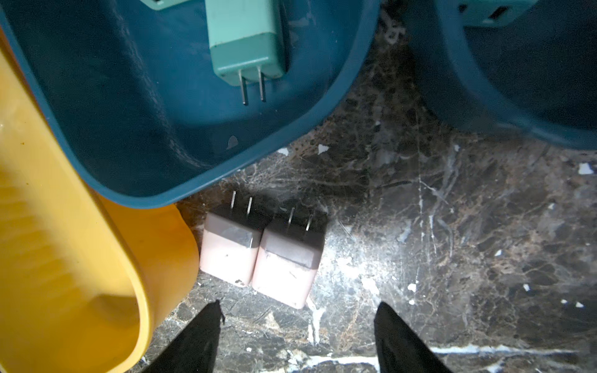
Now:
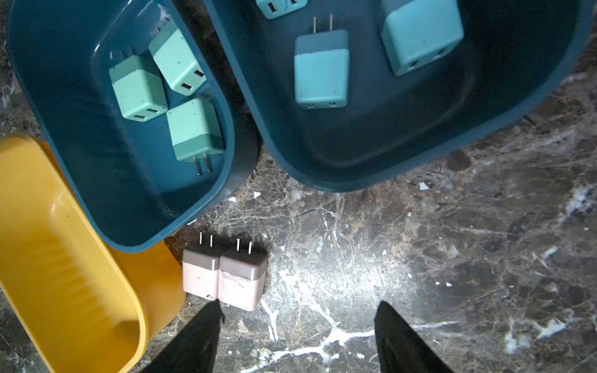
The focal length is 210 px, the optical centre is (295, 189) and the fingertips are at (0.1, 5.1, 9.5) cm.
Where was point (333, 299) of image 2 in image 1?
[408, 303]
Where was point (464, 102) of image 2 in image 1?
out of view
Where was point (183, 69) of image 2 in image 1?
out of view
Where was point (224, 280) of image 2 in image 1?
[267, 263]
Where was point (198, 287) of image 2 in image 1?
[223, 268]
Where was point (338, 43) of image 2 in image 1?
out of view
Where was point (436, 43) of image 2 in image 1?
out of view
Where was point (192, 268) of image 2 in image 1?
[217, 240]
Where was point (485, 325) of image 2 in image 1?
out of view
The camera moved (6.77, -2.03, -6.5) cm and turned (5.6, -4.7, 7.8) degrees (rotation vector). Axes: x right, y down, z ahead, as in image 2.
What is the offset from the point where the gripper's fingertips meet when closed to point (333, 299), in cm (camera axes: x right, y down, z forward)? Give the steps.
Same point in image 1: (408, 303)
Lens distortion: small
With the camera's turn undone = (408, 303) rotated by (-5.6, 4.7, -7.8) degrees = (457, 318)
Disparity in x = 457 - 333 = 124 px
Pixels from centre = 457 - 295 = 162 px
Depth = (focal length · move right - pixels from centre · move ahead) / disparity = (210 · 6.77 - 162 · (-6.5)) / 124 = (1421.7 - (-1053)) / 124 = 2474.7 / 124 = 20.0 cm
Right of the camera ≈ 3.6 cm
Down from the camera ≈ 9.8 cm
From the fingertips = (right, down, depth) - fingertips = (3.6, 9.8, 20.0) - (0.1, 5.1, 9.5) = (3.5, 4.7, 10.5) cm
Between the fingers? no
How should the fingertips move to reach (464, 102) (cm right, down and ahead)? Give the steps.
Same point in image 1: out of view, so can't triangulate
Estimated depth ≈ 15.2 cm
Right of the camera ≈ 12.3 cm
Down from the camera ≈ -5.9 cm
From the fingertips = (right, down, depth) - fingertips = (12.3, -5.9, 15.2) - (0.1, 5.1, 9.5) = (12.2, -11.0, 5.7) cm
Between the fingers? no
